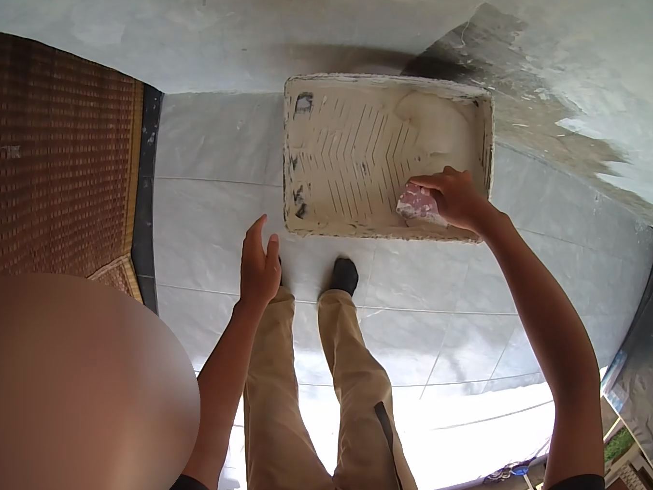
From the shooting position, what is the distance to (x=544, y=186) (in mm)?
1013

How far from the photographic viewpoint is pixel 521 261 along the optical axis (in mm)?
321

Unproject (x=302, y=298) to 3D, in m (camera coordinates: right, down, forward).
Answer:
(-0.088, 0.191, 1.057)

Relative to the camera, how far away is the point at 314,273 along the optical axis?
1.02 metres

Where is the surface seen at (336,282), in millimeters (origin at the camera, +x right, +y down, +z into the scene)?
(34, 131, 1031)

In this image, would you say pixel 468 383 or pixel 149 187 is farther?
pixel 468 383

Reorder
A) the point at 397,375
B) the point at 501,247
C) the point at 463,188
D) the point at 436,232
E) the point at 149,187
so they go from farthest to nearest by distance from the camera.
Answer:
the point at 397,375, the point at 149,187, the point at 436,232, the point at 463,188, the point at 501,247

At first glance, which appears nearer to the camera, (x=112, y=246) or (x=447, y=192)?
(x=447, y=192)

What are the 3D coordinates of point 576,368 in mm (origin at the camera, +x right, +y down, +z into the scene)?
(279, 132, 220)

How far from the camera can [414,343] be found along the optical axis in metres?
1.15

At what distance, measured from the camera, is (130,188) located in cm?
89.2

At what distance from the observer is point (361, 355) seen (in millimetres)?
778

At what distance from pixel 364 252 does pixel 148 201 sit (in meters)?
0.82

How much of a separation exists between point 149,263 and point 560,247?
176.9 cm

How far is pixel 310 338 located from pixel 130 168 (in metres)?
0.94

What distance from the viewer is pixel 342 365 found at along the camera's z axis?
777mm

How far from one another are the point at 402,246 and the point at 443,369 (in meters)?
0.66

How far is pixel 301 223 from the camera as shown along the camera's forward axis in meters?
0.52

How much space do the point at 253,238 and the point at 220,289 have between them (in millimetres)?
596

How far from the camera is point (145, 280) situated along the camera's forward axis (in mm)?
1049

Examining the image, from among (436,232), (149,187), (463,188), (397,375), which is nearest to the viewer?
(463,188)

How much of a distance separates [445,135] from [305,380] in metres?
1.06

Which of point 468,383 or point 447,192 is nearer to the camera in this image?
point 447,192
